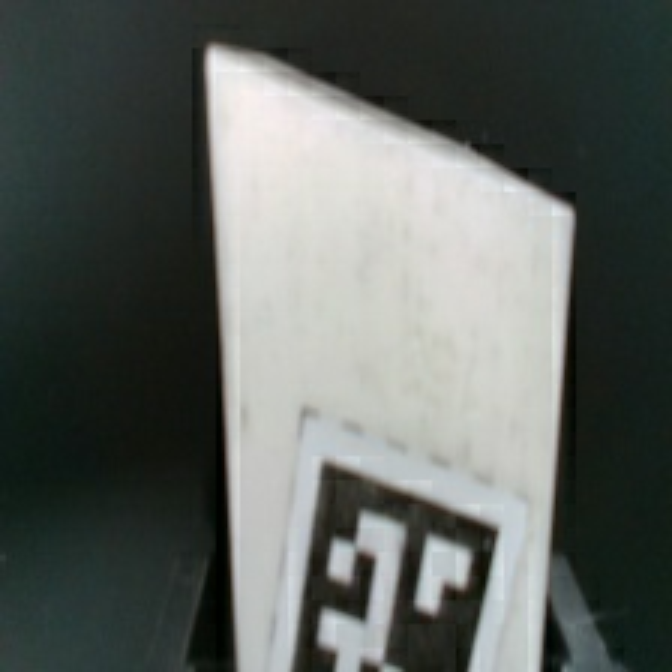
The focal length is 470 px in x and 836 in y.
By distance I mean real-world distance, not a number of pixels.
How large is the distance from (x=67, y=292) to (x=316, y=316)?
0.183 feet

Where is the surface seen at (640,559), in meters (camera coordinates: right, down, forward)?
(0.062, 0.027, 0.099)

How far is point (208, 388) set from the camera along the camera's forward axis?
8.2cm

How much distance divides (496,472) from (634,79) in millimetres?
61

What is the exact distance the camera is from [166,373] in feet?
0.265

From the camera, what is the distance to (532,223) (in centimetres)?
4.0

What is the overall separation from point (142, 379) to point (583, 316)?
0.079 metres

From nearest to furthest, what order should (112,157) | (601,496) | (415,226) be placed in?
(415,226), (112,157), (601,496)

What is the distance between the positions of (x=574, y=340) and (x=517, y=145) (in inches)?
0.95

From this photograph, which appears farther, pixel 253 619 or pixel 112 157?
pixel 112 157

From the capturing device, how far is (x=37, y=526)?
3.26 inches

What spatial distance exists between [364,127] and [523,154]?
0.053 meters

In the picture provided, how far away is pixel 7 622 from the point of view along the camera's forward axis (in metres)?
0.085

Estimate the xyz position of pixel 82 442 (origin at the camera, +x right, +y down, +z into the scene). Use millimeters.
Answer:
(-44, 11, 81)

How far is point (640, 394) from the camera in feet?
0.303

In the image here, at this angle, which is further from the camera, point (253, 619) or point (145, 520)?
point (145, 520)

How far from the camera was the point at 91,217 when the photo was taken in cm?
7.5

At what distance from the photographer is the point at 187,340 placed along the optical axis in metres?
0.080

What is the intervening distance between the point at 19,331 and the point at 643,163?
0.352ft

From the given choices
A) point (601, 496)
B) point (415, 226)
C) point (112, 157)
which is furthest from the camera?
point (601, 496)

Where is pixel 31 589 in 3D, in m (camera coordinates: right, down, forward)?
(-0.055, 0.026, 0.085)

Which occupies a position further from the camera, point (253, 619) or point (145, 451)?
point (145, 451)

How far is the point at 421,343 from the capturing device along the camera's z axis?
0.136 feet
